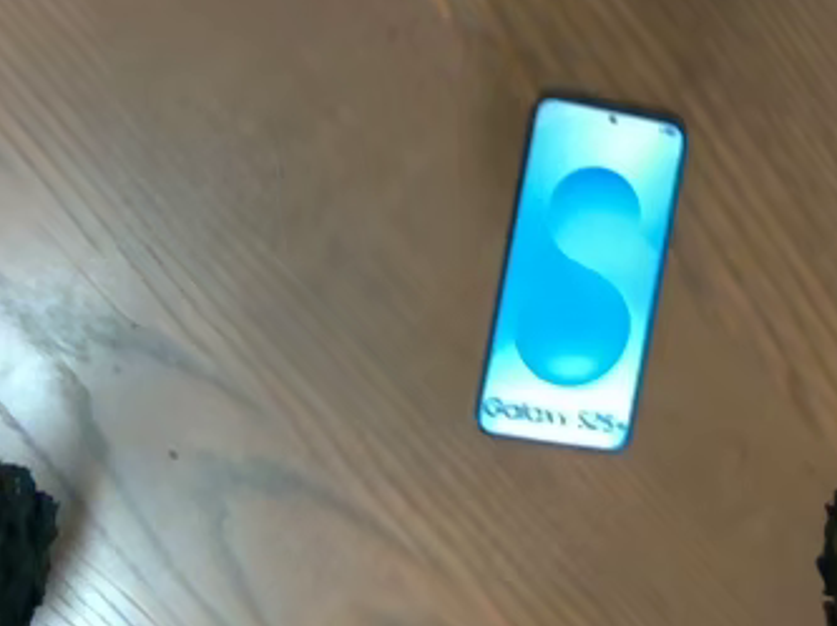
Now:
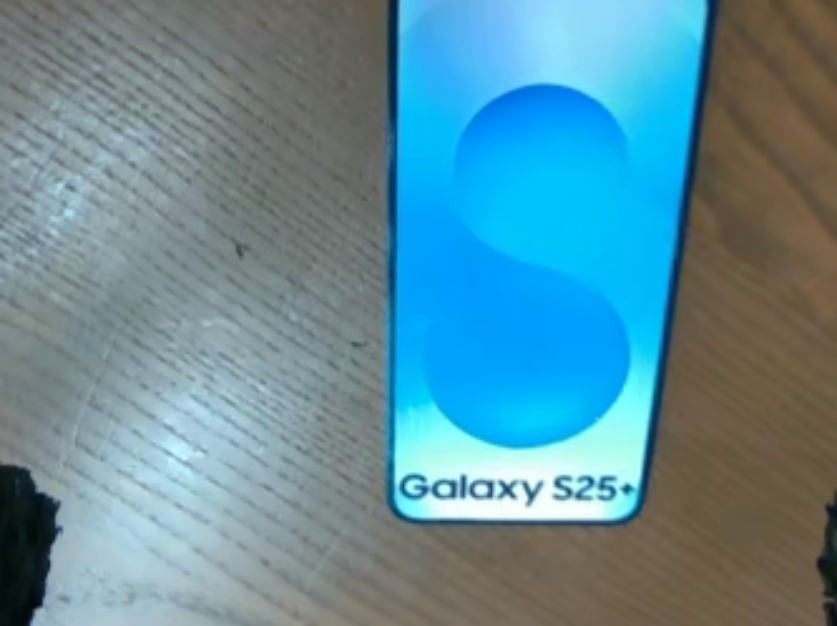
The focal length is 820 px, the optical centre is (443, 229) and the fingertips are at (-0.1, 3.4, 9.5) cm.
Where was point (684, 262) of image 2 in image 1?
[660, 286]
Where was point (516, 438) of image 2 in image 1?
[560, 378]
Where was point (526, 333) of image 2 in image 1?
[575, 309]
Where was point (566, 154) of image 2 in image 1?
[609, 207]
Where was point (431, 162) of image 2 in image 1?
[539, 199]
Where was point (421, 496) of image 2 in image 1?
[496, 414]
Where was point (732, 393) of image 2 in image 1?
[680, 374]
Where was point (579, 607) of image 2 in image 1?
[577, 525]
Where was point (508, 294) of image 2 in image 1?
[568, 283]
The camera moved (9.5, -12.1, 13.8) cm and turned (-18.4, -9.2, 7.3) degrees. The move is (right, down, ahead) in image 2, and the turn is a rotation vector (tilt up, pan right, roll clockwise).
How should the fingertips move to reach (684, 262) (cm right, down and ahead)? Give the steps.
Match in image 1: (660, 286)
Lens distortion: small
Corrected for the turn = (660, 286) rotated by (18.4, 9.2, -7.3) degrees = (809, -27)
Disparity in y = -27 - 262 = -289 px
Pixels from centre = -27 - 229 = -256 px
Depth = (focal length * move down - pixels from centre * move ahead) / disparity = (820 * (-12.1) - (-256) * 13.8) / (-289) = (-9922 - (-3532.8)) / (-289) = -6389.2 / (-289) = 22.1 cm
Right of the camera = (x - centre x) * depth / focal length = (684 - 443) * 22.1 / 820 = 6.5 cm
Down from the camera = (y - centre y) * depth / focal length = (262 - 229) * 22.1 / 820 = 0.9 cm
From the fingertips = (right, down, depth) - fingertips = (6.5, 0.9, 22.1) - (-0.1, 3.4, 9.5) = (6.6, -2.5, 12.6) cm
Would closing now pinch that exact spot? no
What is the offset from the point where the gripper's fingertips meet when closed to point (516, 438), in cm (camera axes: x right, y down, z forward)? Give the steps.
Match in image 1: (560, 378)
Lens distortion: small
Corrected for the turn = (560, 378) rotated by (18.4, 9.2, -7.3) degrees = (701, 88)
Disparity in y = 88 - 438 = -350 px
Pixels from centre = 88 - 229 = -141 px
Depth = (focal length * move down - pixels from centre * move ahead) / disparity = (820 * (-12.1) - (-141) * 13.8) / (-350) = (-9922 - (-1945.8)) / (-350) = -7976.2 / (-350) = 22.8 cm
Right of the camera = (x - centre x) * depth / focal length = (516 - 443) * 22.8 / 820 = 2.0 cm
Down from the camera = (y - centre y) * depth / focal length = (438 - 229) * 22.8 / 820 = 5.8 cm
From the fingertips = (right, down, depth) - fingertips = (2.0, 5.8, 22.8) - (-0.1, 3.4, 9.5) = (2.1, 2.4, 13.3) cm
Would closing now pinch that exact spot? no
